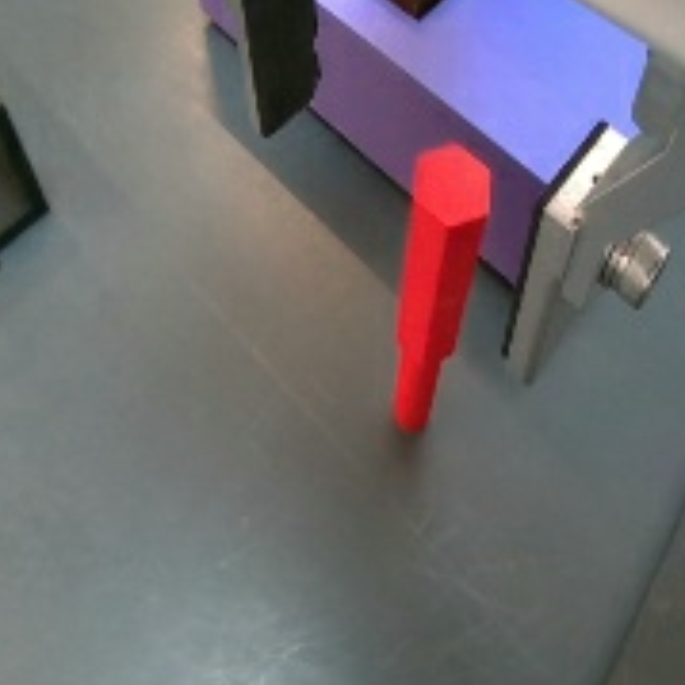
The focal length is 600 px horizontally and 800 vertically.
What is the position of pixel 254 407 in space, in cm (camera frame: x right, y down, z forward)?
(-3.5, 2.0, 24.2)

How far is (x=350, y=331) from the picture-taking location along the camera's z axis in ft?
0.844

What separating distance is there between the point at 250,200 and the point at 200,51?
88 mm

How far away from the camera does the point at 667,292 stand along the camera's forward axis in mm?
267

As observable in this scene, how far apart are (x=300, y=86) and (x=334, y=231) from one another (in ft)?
0.347

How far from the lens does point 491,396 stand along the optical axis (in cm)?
24.5

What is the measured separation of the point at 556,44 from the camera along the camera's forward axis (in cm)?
25.2

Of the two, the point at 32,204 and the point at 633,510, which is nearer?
the point at 633,510

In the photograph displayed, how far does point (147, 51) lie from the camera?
1.075 ft

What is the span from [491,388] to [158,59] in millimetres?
222

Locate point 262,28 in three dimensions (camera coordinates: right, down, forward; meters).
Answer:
(-0.021, -0.062, 0.157)

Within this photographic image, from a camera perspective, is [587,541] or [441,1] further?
[441,1]

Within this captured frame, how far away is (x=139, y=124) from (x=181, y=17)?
67 mm

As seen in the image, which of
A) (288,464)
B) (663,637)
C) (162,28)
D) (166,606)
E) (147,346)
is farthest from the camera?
(162,28)

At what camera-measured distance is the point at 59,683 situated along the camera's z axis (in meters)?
0.201

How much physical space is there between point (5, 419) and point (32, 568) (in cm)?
5.0

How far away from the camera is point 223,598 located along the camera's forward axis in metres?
0.212

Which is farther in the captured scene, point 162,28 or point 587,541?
point 162,28

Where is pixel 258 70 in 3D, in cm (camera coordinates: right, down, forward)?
(-2.3, -5.6, 16.3)

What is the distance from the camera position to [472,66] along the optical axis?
0.807 ft

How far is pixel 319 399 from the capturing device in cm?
24.4

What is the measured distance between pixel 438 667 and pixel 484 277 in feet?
0.421

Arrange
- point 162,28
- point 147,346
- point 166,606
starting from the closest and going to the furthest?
point 166,606
point 147,346
point 162,28
